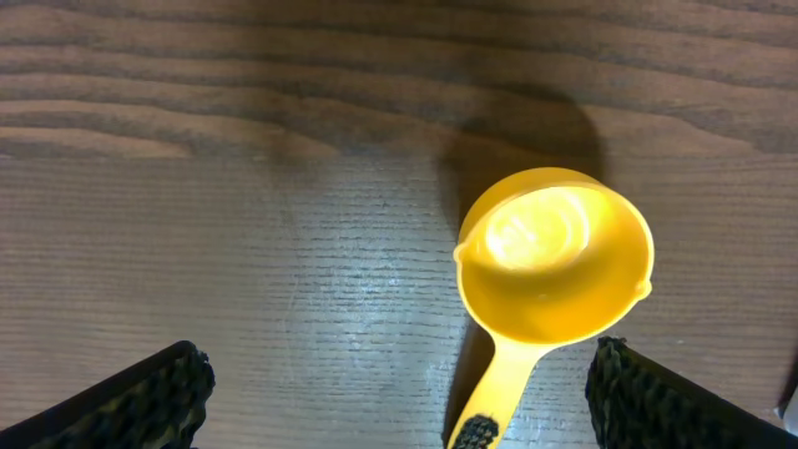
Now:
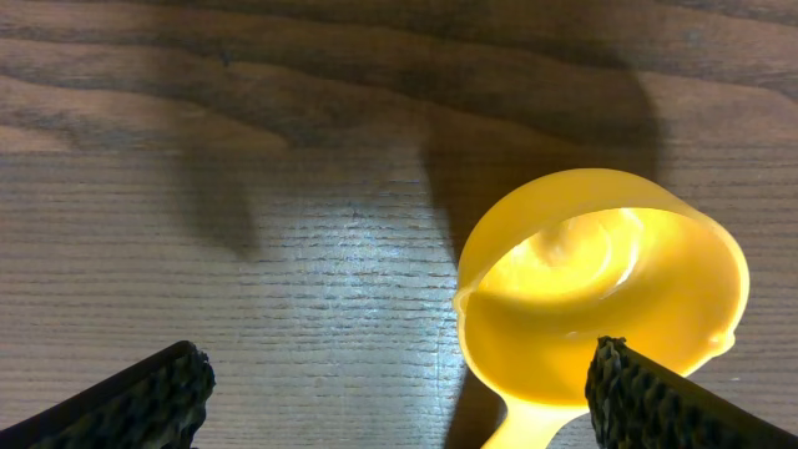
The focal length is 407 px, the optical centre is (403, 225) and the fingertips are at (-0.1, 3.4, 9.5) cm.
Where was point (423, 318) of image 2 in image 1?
[433, 286]
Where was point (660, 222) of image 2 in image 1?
[599, 206]
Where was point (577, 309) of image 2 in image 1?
[549, 277]
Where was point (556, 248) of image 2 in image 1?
[531, 228]
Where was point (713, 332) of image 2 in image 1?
[638, 281]
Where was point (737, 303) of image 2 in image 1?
[648, 258]
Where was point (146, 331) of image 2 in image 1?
[224, 293]
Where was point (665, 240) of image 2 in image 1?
[604, 221]
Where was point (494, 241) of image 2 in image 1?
[481, 214]
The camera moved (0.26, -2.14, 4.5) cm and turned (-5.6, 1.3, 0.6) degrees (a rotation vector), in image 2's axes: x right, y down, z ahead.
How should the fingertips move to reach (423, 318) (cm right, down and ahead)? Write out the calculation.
In image 1: (433, 286)
Lens distortion: small
Corrected for the turn = (433, 286) rotated by (5.6, -1.3, -0.6) degrees = (424, 245)
Shift in y = 245 - 318 = -73 px
Pixels from centre = 245 - 225 = 20 px
Depth = (focal length × move down - pixels from centre × move ahead) / shift = (407 × (-2.14) - 20 × 4.5) / (-73) = (-870.98 - 90) / (-73) = -960.98 / (-73) = 13.2 cm
Right of the camera = (x - centre x) × depth / focal length = (423 - 403) × 13.2 / 407 = 0.6 cm
Down from the camera = (y - centre y) × depth / focal length = (318 - 225) × 13.2 / 407 = 3.0 cm
Offset = (right, down, depth) - fingertips = (0.6, 3.0, 13.2) - (-0.1, 3.4, 9.5) = (0.7, -0.4, 3.7) cm
Would closing now pinch that exact spot? no
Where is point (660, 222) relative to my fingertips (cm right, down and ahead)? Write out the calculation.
In image 1: (599, 206)
Lens distortion: small
Corrected for the turn = (599, 206) rotated by (5.6, -1.3, -0.6) degrees = (589, 164)
Shift in x = 589 - 660 = -71 px
Pixels from centre = 589 - 403 = 186 px
Depth = (focal length × move right - pixels from centre × move ahead) / shift = (407 × 0.26 - 186 × 4.5) / (-71) = (105.82 - 837) / (-71) = -731.18 / (-71) = 10.3 cm
Right of the camera = (x - centre x) × depth / focal length = (660 - 403) × 10.3 / 407 = 6.5 cm
Down from the camera = (y - centre y) × depth / focal length = (222 - 225) × 10.3 / 407 = -0.1 cm
Offset = (right, down, depth) - fingertips = (6.5, -0.1, 10.3) - (-0.1, 3.4, 9.5) = (6.6, -3.5, 0.8) cm
Would closing now pinch that exact spot? no
